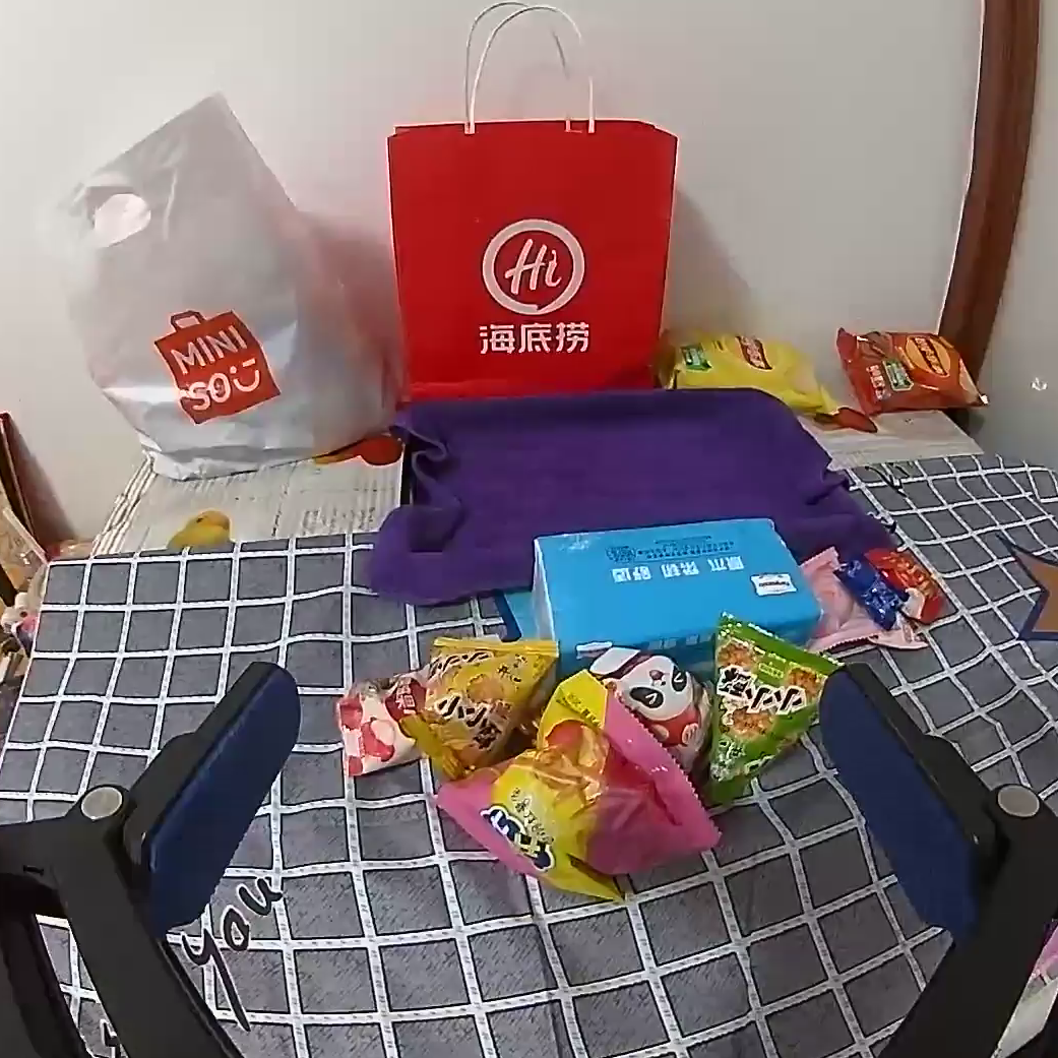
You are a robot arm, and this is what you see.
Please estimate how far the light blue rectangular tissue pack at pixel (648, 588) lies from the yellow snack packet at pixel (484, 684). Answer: 4.2 in.
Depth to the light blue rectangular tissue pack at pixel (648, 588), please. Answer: 13.3 in.
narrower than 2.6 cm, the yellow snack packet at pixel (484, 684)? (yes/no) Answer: No.
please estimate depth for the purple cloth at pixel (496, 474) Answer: 20.1 in.
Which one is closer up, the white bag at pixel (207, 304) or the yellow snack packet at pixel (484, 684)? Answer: The yellow snack packet.
